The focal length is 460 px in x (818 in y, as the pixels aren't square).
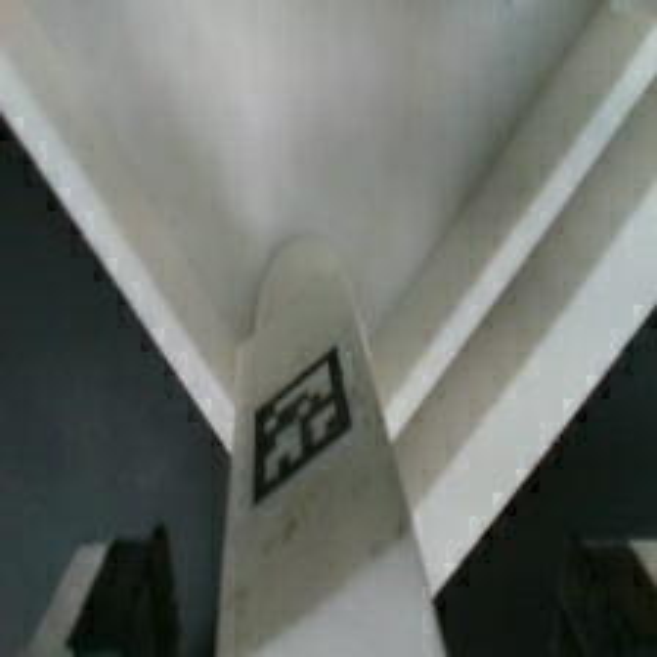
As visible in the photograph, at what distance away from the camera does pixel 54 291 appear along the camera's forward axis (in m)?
0.141

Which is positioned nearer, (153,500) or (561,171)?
(561,171)

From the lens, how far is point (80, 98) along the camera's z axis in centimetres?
12.5

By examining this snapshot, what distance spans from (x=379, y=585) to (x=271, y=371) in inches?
2.02

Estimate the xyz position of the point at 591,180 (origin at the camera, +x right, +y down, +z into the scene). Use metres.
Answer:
(0.079, -0.025, 0.143)

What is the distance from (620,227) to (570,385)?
0.096 feet

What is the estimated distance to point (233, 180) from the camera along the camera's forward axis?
141mm

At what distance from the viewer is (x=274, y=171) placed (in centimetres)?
14.2

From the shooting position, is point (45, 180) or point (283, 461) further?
point (45, 180)

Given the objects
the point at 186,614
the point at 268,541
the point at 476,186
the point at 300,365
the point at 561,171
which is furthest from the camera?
the point at 186,614

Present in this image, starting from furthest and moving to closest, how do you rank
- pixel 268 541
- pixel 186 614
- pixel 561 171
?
pixel 186 614, pixel 561 171, pixel 268 541

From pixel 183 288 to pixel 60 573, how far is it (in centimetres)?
8.2

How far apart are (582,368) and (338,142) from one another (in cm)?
8.3

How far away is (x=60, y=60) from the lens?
0.124 m

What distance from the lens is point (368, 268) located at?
0.506ft

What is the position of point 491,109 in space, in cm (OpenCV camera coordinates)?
(5.0, -3.8, 14.9)

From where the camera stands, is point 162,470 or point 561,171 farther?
point 162,470

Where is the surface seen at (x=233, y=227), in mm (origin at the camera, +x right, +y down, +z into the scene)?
(-31, -17, 144)

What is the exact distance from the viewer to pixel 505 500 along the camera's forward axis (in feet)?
0.478

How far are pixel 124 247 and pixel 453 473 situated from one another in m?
0.098

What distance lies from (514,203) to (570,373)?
0.034 meters

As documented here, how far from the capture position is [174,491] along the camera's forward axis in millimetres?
162

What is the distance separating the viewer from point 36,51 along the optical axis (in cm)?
11.4
